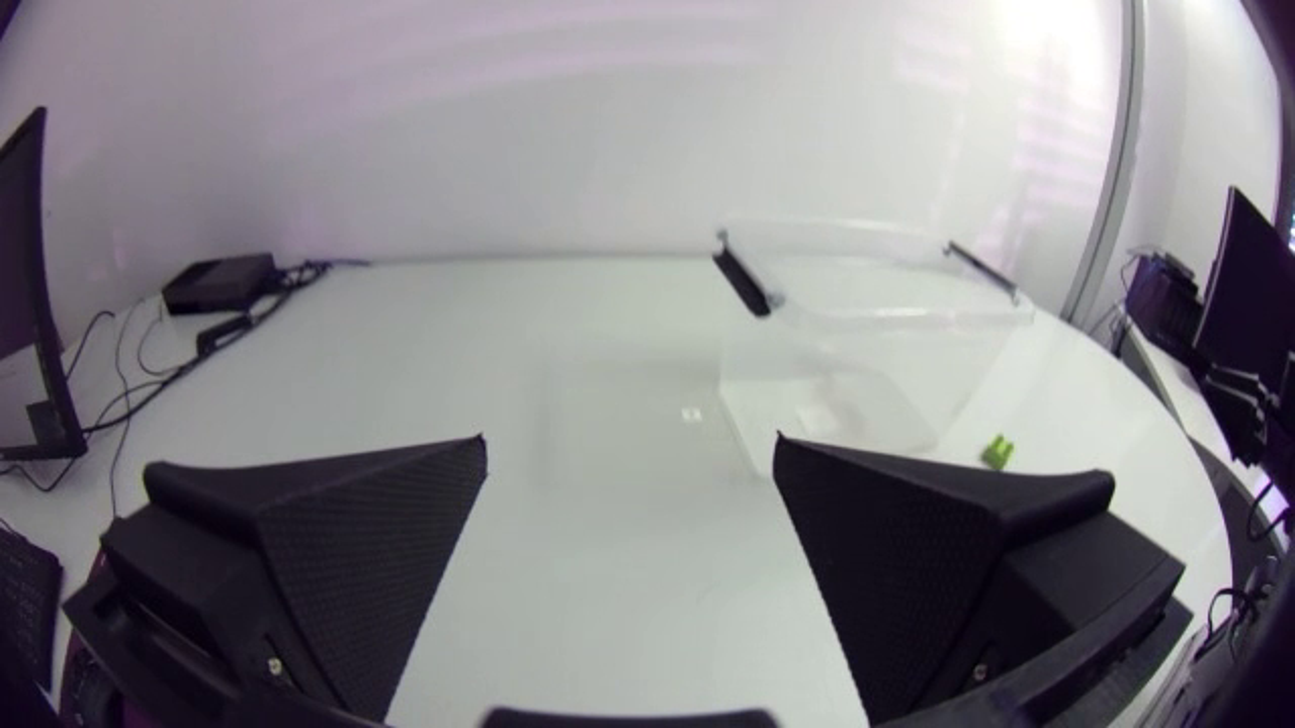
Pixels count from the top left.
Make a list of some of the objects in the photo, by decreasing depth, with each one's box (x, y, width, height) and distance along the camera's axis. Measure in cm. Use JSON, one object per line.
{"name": "green plastic clip", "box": [981, 433, 33, 38], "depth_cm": 36.3}
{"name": "clear plastic box", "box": [720, 220, 316, 255], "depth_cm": 29.7}

